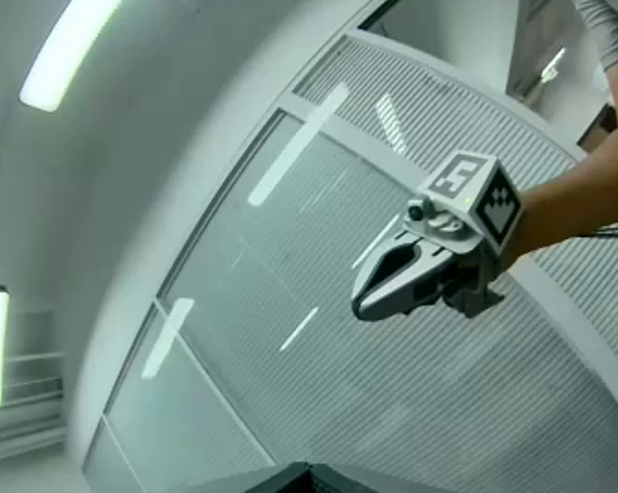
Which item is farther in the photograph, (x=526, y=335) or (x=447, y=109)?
(x=447, y=109)

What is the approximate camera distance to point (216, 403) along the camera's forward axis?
4.115 ft

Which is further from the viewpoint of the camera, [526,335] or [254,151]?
[254,151]

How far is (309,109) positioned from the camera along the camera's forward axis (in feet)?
4.449

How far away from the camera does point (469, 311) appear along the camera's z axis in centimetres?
30.5

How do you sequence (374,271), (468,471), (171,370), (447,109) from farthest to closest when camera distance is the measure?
1. (171,370)
2. (447,109)
3. (468,471)
4. (374,271)

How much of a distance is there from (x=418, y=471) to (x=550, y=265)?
0.917 meters

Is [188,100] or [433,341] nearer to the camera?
[433,341]

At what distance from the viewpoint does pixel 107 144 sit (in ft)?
6.993

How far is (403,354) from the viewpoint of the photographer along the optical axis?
96.0 centimetres

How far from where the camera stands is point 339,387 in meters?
1.030

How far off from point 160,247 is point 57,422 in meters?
2.806

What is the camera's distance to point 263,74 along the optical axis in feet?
5.020

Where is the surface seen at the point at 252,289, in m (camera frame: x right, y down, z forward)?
(-0.268, 0.199, 1.299)

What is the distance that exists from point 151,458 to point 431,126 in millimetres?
2530

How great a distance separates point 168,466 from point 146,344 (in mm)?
850

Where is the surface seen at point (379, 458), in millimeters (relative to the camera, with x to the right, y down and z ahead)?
(303, 838, 882)

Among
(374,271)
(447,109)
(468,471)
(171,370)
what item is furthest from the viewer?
(171,370)

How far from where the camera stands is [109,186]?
6.561 feet

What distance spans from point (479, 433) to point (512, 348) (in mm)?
336

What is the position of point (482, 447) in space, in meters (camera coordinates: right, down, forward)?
(0.664, 0.693, 0.743)

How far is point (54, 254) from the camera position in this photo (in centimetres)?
229.4

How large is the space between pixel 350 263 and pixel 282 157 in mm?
628
